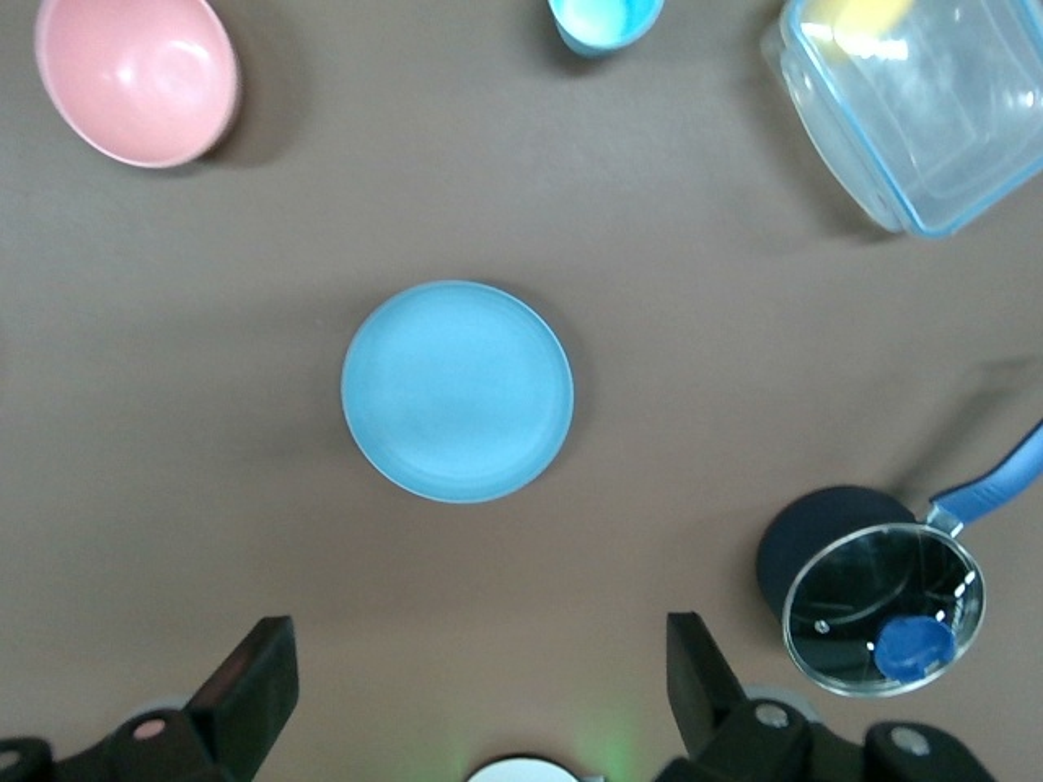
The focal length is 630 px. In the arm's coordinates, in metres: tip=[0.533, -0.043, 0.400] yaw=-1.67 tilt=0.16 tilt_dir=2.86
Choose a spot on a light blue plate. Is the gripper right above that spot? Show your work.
Light blue plate: pixel (458, 378)
Going straight down, the gripper lands at: (522, 334)
Gap right in the picture ≈ -0.057 m
Gap up in the picture ≈ -0.040 m
Picture right, in the arm's axes = (cos(yaw), sin(yaw)) = (cos(-1.67), sin(-1.67)) = (-0.099, -0.995)
Picture up, in the arm's axes = (-sin(yaw), cos(yaw)) = (0.995, -0.099)
Move = gap right * picture right + gap up * picture up = -0.057 * (-0.099, -0.995) + (-0.040) * (0.995, -0.099) = (-0.034, 0.061) m
Target = tip + move = (0.533, -0.043) + (-0.034, 0.061) = (0.499, 0.018) m
Distance to move = sqrt((-0.034)^2 + 0.061^2) = 0.070 m
Lined up (within 0.02 m)? 0.070 >= 0.02, so no
